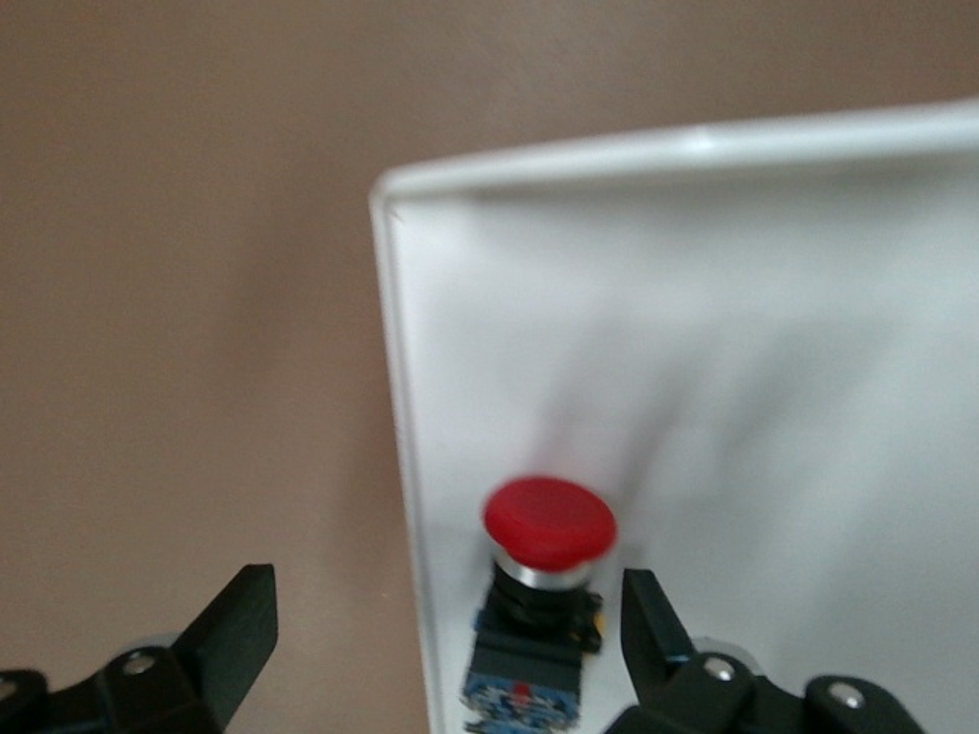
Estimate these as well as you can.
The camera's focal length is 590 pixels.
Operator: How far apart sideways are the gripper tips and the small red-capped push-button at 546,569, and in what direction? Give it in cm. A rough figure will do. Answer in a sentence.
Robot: The left/right gap between the gripper fingers and the small red-capped push-button at 546,569 measures 3 centimeters to the right.
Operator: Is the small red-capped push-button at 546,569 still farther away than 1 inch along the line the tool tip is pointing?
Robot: no
